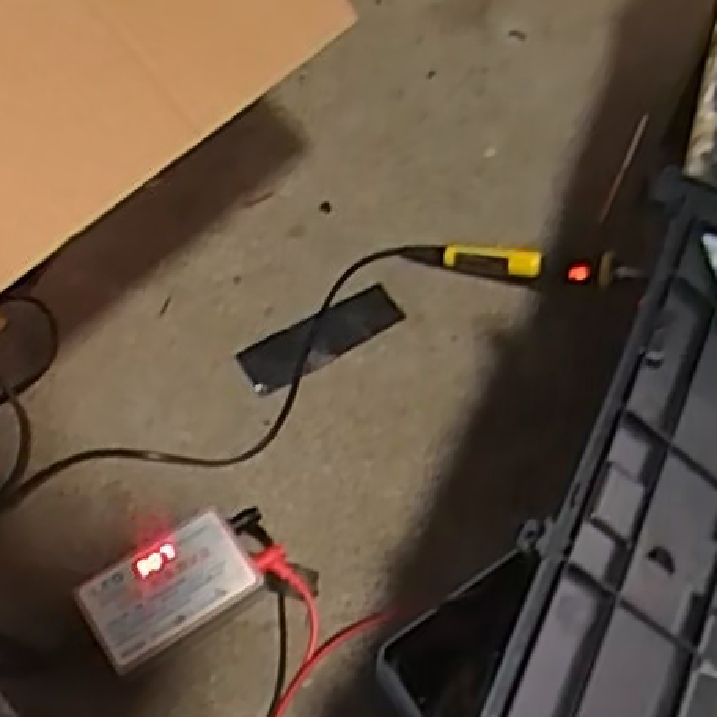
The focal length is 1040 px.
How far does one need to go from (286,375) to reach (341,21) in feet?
0.837

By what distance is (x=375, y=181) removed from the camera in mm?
789

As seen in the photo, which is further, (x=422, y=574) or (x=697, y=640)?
(x=422, y=574)

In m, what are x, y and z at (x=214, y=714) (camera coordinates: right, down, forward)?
(-0.082, 0.203, 0.593)

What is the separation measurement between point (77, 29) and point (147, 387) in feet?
0.915

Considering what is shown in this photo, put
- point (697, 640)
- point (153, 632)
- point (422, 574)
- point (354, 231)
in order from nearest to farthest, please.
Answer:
point (697, 640)
point (153, 632)
point (422, 574)
point (354, 231)

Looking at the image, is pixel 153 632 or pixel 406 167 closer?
pixel 153 632

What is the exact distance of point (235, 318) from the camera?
0.716m

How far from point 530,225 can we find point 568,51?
177 mm

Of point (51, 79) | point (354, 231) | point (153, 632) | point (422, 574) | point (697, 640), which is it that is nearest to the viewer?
point (697, 640)

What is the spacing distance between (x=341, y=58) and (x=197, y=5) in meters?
0.380

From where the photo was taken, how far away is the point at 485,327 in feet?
2.390

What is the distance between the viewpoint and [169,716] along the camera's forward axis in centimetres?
59.0

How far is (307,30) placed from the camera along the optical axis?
49.0cm

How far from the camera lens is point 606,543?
319 millimetres

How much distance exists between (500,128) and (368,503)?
1.083ft

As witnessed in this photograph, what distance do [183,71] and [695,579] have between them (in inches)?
12.12

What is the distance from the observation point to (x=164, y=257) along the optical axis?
0.743 metres

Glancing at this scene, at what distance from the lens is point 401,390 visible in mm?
700

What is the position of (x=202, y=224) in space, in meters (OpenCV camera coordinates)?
(-0.111, -0.096, 0.751)

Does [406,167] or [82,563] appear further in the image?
[406,167]

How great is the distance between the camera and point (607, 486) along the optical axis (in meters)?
0.325

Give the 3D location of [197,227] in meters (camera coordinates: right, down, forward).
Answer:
(-0.115, -0.094, 0.751)
